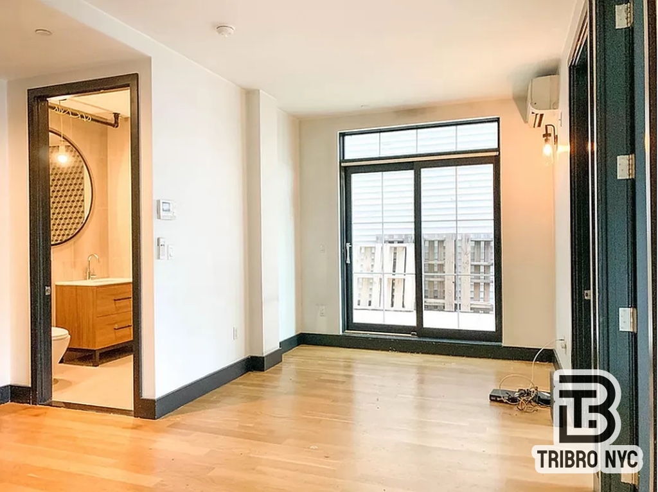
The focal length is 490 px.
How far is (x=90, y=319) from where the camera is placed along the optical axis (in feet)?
16.5

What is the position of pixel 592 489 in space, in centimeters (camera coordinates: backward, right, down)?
(-245, 132, 123)

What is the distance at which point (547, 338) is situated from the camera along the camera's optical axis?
16.3 ft

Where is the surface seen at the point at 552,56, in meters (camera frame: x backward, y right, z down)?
(-3.94, 1.81, -1.53)

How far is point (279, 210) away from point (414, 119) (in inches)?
71.7

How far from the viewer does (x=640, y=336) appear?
81.7 inches

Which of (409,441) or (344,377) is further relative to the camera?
(344,377)

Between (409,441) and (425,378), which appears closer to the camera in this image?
(409,441)

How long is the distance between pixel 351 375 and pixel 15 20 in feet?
12.0

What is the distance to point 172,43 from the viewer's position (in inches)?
139

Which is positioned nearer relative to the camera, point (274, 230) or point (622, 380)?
point (622, 380)

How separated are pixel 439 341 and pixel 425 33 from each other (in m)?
3.25

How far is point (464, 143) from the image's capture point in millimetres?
5336

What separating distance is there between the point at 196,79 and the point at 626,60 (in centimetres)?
305

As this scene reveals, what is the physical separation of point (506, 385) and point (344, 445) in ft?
6.11

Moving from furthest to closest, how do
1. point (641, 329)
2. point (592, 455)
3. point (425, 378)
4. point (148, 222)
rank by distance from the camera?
1. point (425, 378)
2. point (148, 222)
3. point (592, 455)
4. point (641, 329)

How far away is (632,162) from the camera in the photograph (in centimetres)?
210

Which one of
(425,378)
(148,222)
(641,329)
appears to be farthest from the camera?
(425,378)

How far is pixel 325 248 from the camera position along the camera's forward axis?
5867mm

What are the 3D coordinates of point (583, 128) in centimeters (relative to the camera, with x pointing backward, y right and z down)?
(-329, 172, -79)

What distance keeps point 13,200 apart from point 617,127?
13.7 feet

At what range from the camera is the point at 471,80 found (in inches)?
177

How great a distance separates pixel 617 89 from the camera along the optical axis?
7.04 feet
